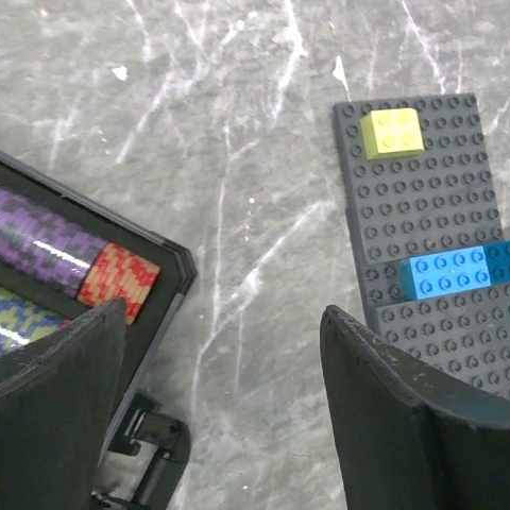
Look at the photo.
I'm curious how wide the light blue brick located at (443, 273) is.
1.2 inches
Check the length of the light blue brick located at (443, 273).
2.7 inches
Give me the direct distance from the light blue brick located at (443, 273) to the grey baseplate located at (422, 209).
2.1 inches
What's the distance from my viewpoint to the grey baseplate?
14.1 inches
